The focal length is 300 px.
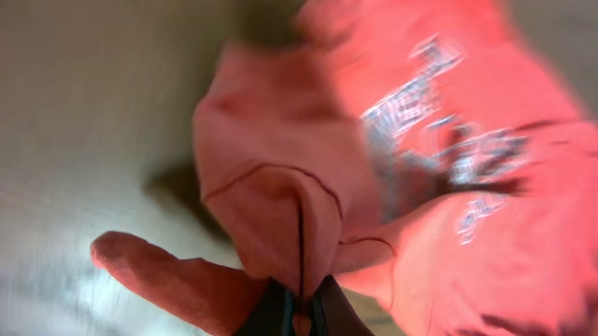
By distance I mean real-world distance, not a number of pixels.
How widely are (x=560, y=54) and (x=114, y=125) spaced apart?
55.6 cm

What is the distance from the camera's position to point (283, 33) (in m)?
0.272

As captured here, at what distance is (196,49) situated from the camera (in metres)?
0.244

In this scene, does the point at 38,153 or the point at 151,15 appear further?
the point at 151,15

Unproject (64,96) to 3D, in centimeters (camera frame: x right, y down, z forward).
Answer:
(-16.7, -5.1, 21.1)

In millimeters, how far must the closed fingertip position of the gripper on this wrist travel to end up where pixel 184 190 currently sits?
173

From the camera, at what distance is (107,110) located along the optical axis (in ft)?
0.724

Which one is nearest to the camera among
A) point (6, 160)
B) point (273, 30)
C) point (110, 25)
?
point (6, 160)

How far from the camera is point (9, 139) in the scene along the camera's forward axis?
0.655ft

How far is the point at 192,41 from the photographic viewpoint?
243 millimetres

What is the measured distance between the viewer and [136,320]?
0.750ft

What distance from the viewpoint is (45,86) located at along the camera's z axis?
207 mm

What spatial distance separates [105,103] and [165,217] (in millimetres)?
96

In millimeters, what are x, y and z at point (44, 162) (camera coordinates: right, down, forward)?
(-177, -4, 207)

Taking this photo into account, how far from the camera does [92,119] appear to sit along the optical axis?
21.7 centimetres

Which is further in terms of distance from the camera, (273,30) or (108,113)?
(273,30)

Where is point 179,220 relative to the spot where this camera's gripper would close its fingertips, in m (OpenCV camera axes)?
(-0.096, 0.008, 0.145)

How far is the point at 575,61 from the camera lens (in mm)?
436

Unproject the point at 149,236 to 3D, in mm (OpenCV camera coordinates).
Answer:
(-117, 52, 232)

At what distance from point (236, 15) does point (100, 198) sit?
18.1 cm

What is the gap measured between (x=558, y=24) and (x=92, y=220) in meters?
0.601

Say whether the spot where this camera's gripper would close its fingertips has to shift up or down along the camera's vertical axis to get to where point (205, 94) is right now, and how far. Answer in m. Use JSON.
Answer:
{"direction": "up", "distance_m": 0.094}

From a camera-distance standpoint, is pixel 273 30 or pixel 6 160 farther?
pixel 273 30

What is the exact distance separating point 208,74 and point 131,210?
0.123 metres

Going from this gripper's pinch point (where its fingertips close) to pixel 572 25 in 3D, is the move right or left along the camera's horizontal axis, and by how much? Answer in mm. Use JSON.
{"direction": "right", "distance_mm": 390}

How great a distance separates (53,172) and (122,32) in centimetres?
11.3

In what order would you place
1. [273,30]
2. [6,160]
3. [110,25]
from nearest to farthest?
1. [6,160]
2. [110,25]
3. [273,30]
